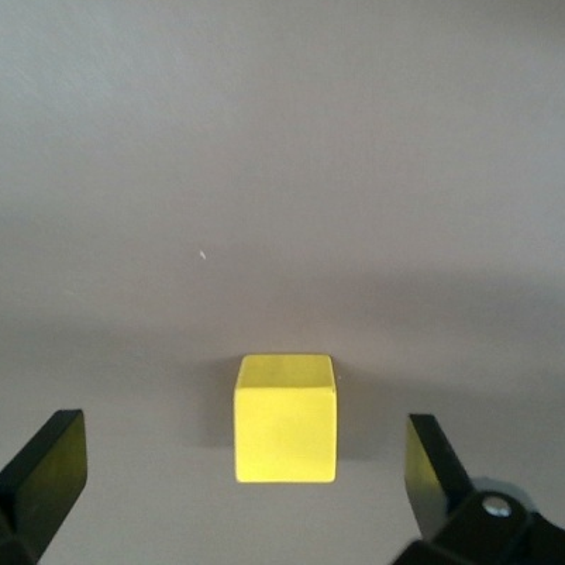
Operator: Before the grasp: does the yellow block at 285,396 fit within a 3.9 inches grip aperture?
Robot: yes
Operator: What's the camera's distance to the yellow block at 285,396?
Robot: The estimated depth of the yellow block at 285,396 from the camera is 10.4 inches.
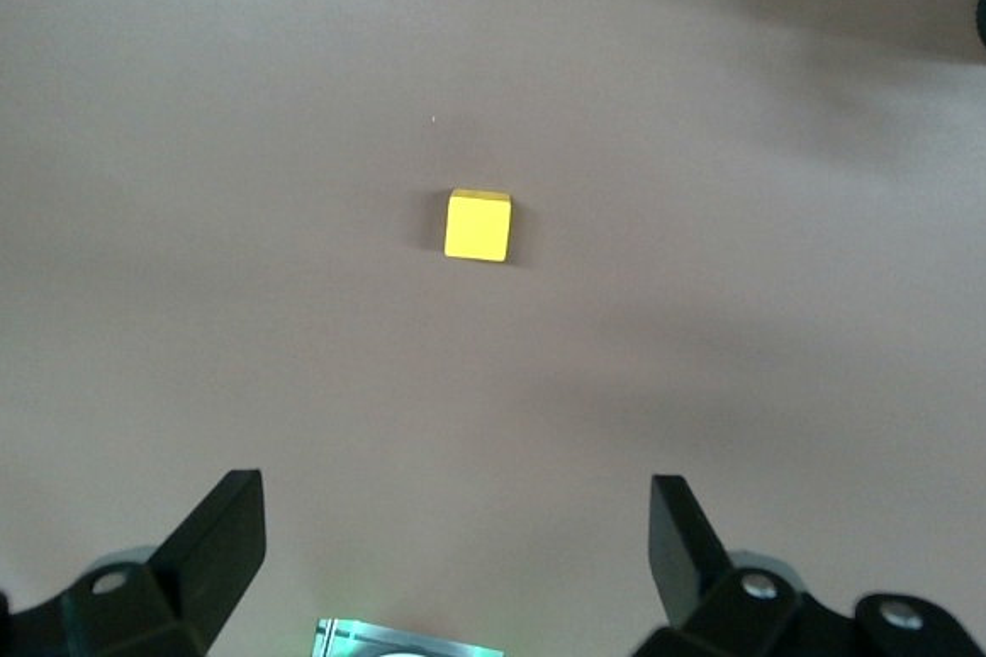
Operator: What's the camera's distance to the yellow block at 477,223?
Robot: The estimated depth of the yellow block at 477,223 from the camera is 20.7 inches.
